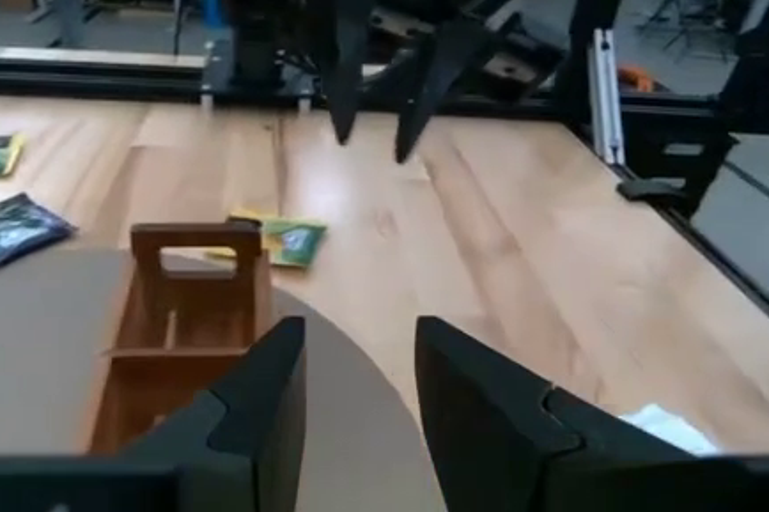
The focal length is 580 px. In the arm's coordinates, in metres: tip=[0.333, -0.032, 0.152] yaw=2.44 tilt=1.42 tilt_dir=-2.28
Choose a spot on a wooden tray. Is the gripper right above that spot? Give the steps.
Wooden tray: pixel (194, 314)
Spot straight below the gripper: below the image
Error right in the image: about -0.070 m
Error up in the image: about 0.183 m
Image right, in the arm's axes = (cos(yaw), sin(yaw)) = (cos(2.44), sin(2.44)) = (-0.764, 0.645)
Image up, in the arm's axes = (-sin(yaw), cos(yaw)) = (-0.645, -0.764)
Move = error right * image right + error up * image up = -0.070 * (-0.764, 0.645) + 0.183 * (-0.645, -0.764) = (-0.065, -0.185) m
Goal = tip + move = (0.333, -0.032) + (-0.065, -0.185) = (0.268, -0.217) m
Length of the move = sqrt((-0.065)^2 + (-0.185)^2) = 0.196 m
Lined up (within 0.02 m)? 0.196 >= 0.02, so no
